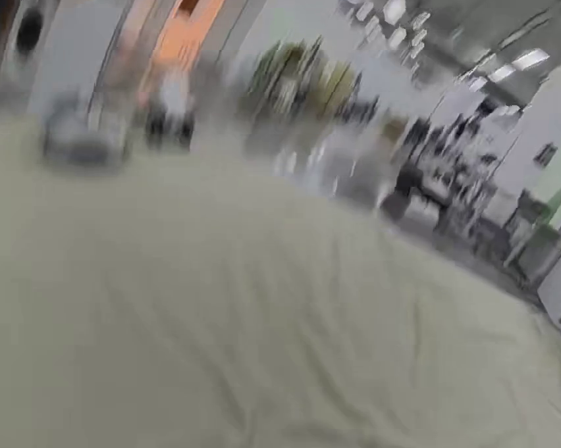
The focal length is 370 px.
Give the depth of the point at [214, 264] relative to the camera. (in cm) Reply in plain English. The distance between the lens and the point at [214, 264] is 56.4cm.
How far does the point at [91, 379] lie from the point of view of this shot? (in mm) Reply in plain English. From the viewpoint of this photo, the point at [91, 379] is 311mm away.
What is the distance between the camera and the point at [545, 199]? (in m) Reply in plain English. The point at [545, 199] appears at a camera distance of 3.369m.
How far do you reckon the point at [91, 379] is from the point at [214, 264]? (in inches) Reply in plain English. Taking depth into account, the point at [91, 379] and the point at [214, 264] are 10.9in apart.
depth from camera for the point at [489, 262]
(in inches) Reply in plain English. Along the camera's viewing axis, the point at [489, 262] is 136.5in out.
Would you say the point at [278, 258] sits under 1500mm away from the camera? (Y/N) Y
